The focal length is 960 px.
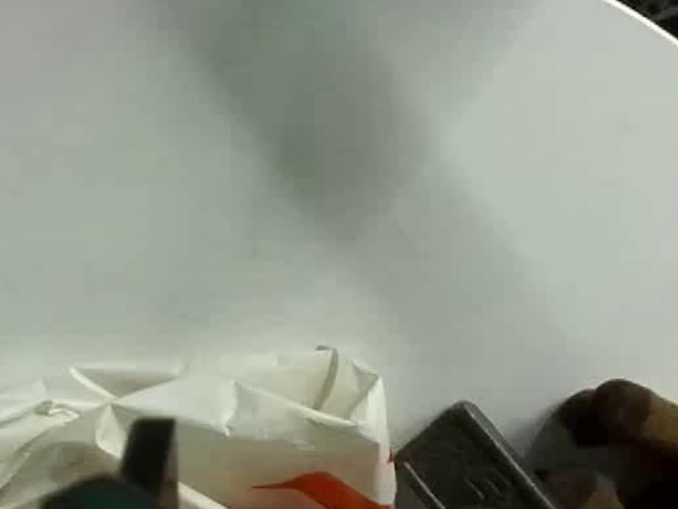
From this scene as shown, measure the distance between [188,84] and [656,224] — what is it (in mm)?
250

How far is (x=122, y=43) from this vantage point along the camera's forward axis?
1.445 feet

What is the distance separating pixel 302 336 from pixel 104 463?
11.8 centimetres

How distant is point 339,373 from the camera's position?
0.487m

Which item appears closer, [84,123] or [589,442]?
[84,123]

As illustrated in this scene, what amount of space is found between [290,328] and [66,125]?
0.149m

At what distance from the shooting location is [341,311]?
1.618 feet

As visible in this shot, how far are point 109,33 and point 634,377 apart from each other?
328mm

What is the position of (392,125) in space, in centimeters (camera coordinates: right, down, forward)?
(2.5, -6.2, 47.4)

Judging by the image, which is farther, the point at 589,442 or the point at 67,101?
the point at 589,442

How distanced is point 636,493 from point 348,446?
7.46 inches

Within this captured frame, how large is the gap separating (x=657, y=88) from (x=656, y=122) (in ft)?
0.055

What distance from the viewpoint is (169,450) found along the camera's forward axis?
0.470 ft

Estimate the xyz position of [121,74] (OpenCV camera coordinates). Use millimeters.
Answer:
(-101, -83, 444)

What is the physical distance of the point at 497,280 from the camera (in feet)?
1.655

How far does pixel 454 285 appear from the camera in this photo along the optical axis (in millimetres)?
500

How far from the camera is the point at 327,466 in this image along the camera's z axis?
1.534 feet

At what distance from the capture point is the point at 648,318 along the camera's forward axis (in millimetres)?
528

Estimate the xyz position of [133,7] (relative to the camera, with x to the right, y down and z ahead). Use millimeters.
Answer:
(-94, -112, 438)

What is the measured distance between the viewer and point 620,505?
51.6 centimetres
